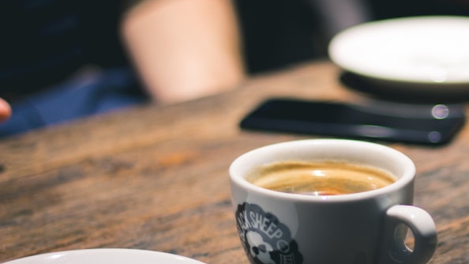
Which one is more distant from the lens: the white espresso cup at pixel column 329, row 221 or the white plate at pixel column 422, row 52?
The white plate
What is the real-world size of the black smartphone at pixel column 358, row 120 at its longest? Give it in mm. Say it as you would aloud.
One hundred forty-three millimetres
